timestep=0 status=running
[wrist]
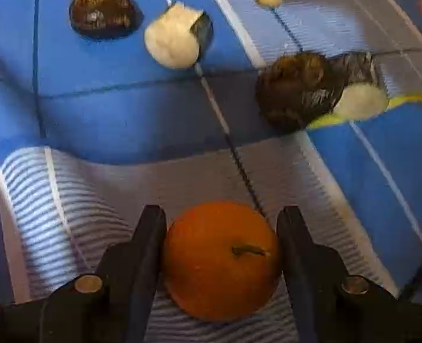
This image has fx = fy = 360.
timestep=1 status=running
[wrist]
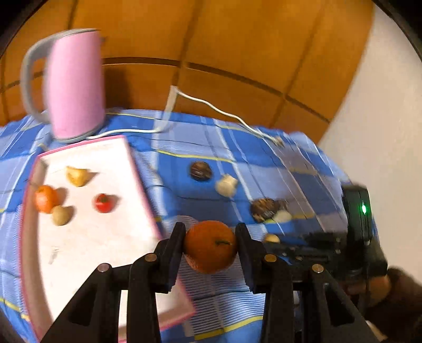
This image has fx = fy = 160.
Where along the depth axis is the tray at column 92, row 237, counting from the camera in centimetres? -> Approx. 15.4 centimeters
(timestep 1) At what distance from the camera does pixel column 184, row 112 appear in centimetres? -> Approx. 48.3 centimeters
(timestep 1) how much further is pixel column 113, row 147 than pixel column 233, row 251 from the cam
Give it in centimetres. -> Approx. 15.5 centimeters
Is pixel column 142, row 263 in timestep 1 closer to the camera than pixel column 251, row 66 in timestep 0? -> Yep
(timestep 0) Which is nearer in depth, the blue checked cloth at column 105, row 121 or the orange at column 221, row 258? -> The orange
